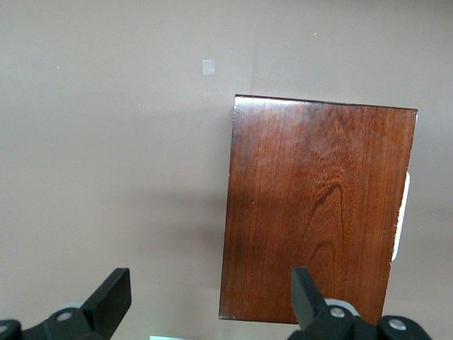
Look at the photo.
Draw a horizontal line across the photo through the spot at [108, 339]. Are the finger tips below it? No.
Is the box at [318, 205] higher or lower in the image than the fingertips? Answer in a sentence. The box at [318, 205] is higher in the image.
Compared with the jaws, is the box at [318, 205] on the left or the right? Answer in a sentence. Measured against the claw, the box at [318, 205] lies right.
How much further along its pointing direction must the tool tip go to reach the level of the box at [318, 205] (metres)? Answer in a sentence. In the gripper's forward direction, the gap from the tips to the box at [318, 205] measures 0.234 m.
